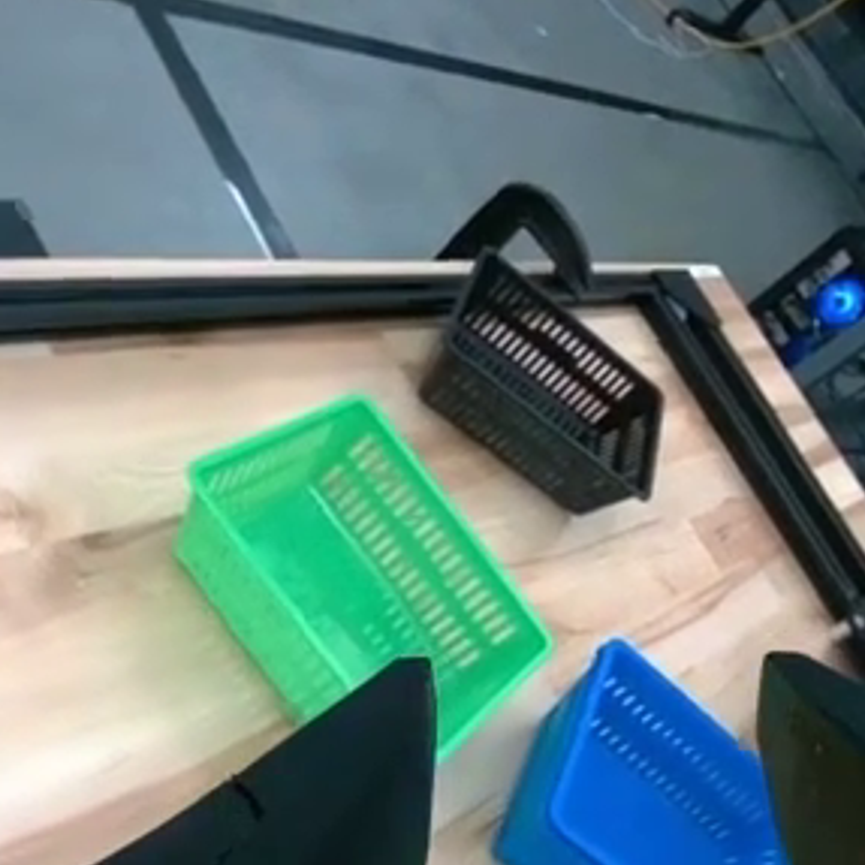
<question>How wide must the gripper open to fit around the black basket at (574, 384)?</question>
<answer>About 160 millimetres across.</answer>
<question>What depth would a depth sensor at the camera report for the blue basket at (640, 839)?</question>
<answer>Depth: 498 millimetres.</answer>
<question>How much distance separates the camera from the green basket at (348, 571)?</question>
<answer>Approximately 476 millimetres.</answer>
